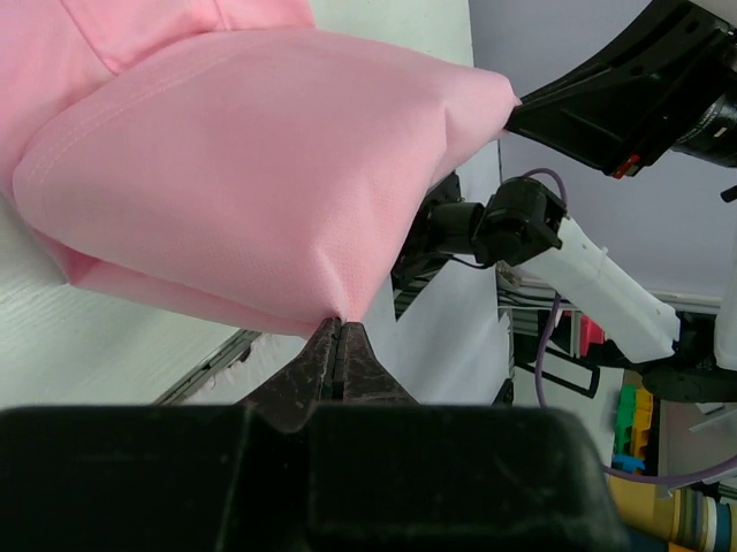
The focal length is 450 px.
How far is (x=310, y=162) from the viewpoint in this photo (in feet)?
0.552

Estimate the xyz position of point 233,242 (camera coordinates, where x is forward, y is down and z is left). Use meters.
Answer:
(0.151, -0.013, 0.042)

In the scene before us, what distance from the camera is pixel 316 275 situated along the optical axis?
14.5 cm

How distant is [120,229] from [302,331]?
0.076 m

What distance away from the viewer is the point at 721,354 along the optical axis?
1.535ft

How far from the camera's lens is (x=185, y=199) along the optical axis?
158 mm

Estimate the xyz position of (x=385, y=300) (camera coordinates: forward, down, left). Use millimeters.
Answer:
(495, 22, -28)

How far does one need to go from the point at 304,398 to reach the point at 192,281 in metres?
0.096

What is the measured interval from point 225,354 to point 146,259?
15.5cm

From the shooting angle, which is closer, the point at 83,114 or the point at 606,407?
the point at 83,114

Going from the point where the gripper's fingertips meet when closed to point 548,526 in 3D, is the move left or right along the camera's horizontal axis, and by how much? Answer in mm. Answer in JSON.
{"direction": "right", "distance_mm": 18}

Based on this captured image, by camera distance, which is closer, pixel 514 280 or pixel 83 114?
pixel 83 114

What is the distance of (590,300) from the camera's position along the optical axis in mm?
496

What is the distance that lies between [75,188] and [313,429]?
16.9 centimetres

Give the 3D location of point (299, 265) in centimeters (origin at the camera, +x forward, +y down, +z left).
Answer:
(14.5, -0.5, 1.9)

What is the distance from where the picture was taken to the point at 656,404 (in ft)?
8.452

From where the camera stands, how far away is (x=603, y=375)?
2.723 metres

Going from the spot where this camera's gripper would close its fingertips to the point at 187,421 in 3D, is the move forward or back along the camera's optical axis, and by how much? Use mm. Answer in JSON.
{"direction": "back", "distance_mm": 116}

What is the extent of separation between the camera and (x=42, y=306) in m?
0.211

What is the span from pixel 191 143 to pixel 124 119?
3.5 cm

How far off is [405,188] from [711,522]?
2725 mm

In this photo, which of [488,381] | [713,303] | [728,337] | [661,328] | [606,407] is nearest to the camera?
[728,337]

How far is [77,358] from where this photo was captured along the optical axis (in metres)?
0.227

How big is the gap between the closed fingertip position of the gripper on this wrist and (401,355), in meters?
0.408

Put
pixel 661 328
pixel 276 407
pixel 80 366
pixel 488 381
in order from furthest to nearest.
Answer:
1. pixel 488 381
2. pixel 661 328
3. pixel 80 366
4. pixel 276 407

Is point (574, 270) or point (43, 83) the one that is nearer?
point (43, 83)

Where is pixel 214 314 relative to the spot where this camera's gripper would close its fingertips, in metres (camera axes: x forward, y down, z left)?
(0.031, -0.003, 0.053)
